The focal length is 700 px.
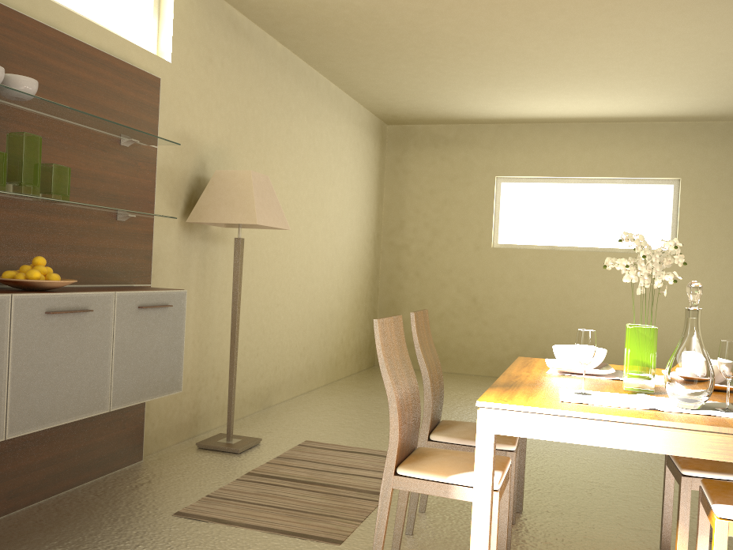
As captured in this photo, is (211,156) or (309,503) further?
(211,156)

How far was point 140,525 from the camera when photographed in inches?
124

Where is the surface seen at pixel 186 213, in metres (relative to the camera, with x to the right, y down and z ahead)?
(-1.16, -0.39, 4.53)

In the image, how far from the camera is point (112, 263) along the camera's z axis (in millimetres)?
3803

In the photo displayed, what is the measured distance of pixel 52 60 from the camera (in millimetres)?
3319

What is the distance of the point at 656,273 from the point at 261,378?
3.73 meters

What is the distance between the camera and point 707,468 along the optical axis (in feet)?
9.17

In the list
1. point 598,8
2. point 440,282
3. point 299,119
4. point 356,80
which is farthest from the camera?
point 440,282

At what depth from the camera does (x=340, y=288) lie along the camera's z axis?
7360 mm

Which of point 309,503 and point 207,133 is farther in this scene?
point 207,133

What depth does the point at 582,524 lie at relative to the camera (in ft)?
11.3

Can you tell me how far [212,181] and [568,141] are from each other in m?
4.94

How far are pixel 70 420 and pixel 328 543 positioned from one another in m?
1.25

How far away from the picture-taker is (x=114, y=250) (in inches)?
150

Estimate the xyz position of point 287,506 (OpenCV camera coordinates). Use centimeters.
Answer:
(-39, 115, 349)

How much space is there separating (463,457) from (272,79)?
3851 mm

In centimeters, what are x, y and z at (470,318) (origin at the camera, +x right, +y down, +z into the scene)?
(124, 51, 835)

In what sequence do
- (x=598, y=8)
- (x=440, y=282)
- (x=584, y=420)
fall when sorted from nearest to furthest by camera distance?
(x=584, y=420), (x=598, y=8), (x=440, y=282)

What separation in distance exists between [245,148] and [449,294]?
3.90m

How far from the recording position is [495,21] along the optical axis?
496 centimetres

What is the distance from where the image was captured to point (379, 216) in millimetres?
8570

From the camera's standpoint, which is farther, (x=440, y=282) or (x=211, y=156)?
(x=440, y=282)

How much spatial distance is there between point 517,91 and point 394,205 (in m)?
2.37
